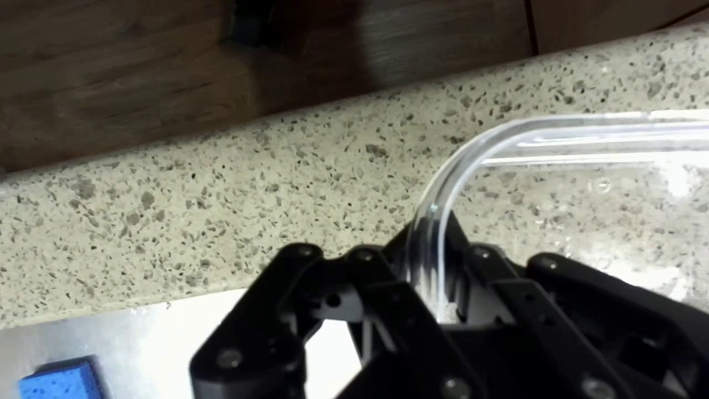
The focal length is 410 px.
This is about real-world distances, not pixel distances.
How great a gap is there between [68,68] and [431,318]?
1.394 m

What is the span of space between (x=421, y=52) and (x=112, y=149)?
2.937 ft

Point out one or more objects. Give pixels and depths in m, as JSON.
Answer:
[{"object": "blue sponge", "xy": [61, 382], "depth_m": 0.420}]

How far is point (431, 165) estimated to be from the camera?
209 mm

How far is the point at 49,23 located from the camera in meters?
1.132

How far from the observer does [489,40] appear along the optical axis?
1000mm

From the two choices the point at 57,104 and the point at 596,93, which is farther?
the point at 57,104

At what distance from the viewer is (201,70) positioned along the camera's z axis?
1090 millimetres

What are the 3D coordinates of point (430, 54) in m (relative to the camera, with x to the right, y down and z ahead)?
(0.184, -0.366, 1.018)

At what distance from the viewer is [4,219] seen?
242 mm

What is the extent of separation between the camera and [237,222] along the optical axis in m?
0.225

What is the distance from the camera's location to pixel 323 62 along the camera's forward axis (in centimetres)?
104.8

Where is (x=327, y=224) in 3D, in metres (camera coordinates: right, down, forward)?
(-0.016, 0.013, 0.219)

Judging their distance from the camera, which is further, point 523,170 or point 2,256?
point 2,256

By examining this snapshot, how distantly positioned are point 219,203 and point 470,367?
18.1cm

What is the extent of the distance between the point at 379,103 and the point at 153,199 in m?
0.137

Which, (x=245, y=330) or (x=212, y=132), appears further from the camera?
(x=212, y=132)

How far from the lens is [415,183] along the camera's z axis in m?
0.211
